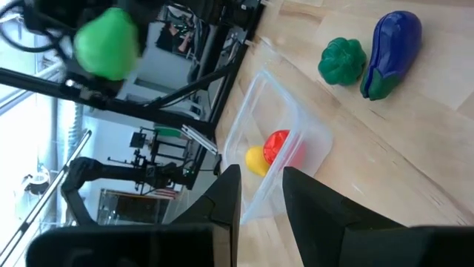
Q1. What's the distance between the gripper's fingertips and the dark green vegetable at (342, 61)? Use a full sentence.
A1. From the fingertips, the distance to the dark green vegetable at (342, 61) comes to 190 millimeters.

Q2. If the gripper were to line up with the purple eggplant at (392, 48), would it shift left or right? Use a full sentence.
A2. The purple eggplant at (392, 48) is positioned to the gripper's right.

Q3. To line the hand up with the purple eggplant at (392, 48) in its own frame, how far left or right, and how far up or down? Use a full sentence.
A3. In the tool frame, pointing the fingers straight at the purple eggplant at (392, 48) calls for a shift of 120 millimeters right and 54 millimeters up.

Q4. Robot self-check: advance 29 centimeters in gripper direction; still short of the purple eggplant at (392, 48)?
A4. no

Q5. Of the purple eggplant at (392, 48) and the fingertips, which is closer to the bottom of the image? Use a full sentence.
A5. The fingertips are nearer the bottom of the image than the purple eggplant at (392, 48).

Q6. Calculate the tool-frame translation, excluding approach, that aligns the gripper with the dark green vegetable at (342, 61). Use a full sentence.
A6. Aligning the claw with the dark green vegetable at (342, 61) in the end effector's frame takes 98 millimeters right and 41 millimeters up.

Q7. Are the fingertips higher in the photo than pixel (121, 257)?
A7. Yes.

